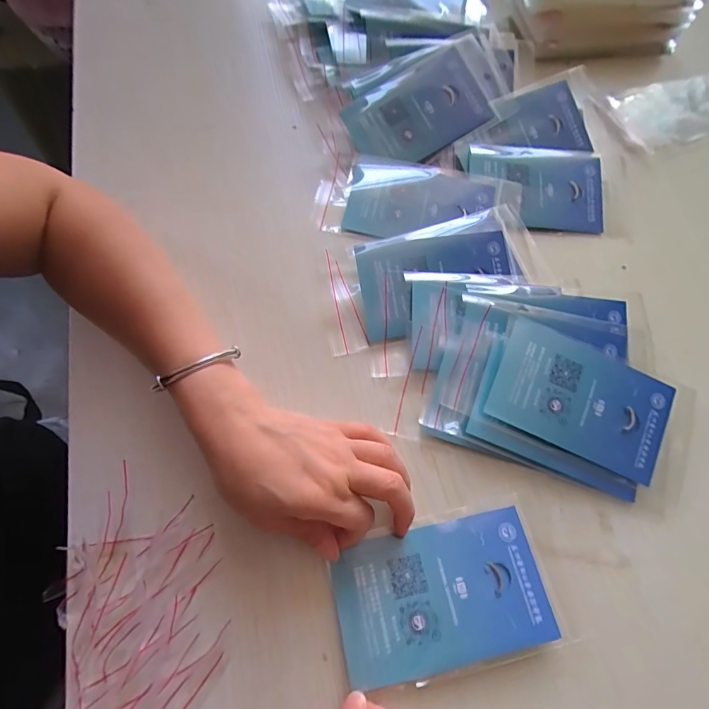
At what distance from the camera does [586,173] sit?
0.407 metres

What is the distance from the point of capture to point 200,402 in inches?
9.67

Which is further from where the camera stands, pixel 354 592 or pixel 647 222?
pixel 647 222

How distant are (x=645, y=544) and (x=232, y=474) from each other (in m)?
0.292

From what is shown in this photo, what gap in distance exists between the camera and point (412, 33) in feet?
1.387

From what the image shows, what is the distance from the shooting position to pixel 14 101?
815 mm

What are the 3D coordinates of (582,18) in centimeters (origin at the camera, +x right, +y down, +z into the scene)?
(27.9, -41.1, 49.2)

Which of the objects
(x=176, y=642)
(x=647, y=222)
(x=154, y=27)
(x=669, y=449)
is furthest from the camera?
(x=154, y=27)

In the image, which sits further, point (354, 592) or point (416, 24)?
point (416, 24)

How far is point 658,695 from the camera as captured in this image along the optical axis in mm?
254

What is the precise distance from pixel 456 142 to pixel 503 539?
36.2 centimetres

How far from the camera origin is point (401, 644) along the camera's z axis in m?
0.248

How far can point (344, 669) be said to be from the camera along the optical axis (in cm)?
24.5

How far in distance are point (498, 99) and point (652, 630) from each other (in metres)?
0.474

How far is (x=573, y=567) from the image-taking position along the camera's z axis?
28.2 centimetres

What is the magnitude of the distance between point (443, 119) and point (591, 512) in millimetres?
379

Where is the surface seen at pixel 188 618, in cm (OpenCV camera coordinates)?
(-10.3, 16.4, 25.0)

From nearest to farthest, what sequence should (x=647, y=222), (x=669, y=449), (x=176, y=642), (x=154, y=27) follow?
(x=176, y=642) < (x=669, y=449) < (x=647, y=222) < (x=154, y=27)

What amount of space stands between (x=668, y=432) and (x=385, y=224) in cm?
28.8

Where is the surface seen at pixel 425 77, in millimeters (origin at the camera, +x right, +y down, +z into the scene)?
(73, -284, 412)

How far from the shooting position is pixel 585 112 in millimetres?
428

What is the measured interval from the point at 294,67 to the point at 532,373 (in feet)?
1.551

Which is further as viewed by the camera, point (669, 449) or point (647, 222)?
point (647, 222)
